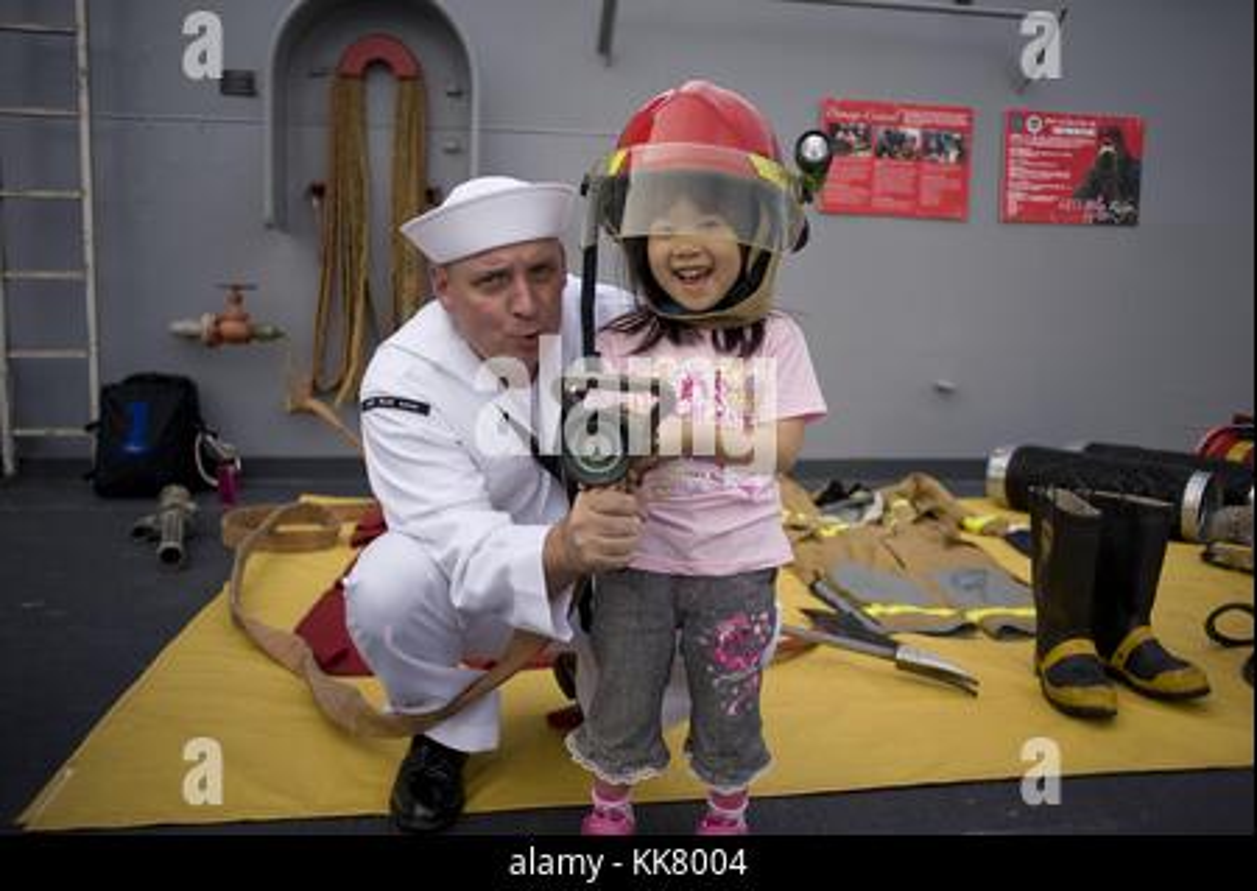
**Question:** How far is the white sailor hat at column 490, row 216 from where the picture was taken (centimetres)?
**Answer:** It's 165.4cm away.

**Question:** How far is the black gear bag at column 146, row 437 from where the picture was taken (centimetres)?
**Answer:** It's 337.5cm away.

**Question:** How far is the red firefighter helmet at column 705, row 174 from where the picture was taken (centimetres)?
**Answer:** It's 146.7cm away.

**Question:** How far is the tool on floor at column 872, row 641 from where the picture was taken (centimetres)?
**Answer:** It's 235.8cm away.

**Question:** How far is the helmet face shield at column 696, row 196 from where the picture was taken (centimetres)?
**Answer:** It's 147.6cm away.

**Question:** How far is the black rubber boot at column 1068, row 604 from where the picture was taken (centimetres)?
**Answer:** It's 200.2cm away.

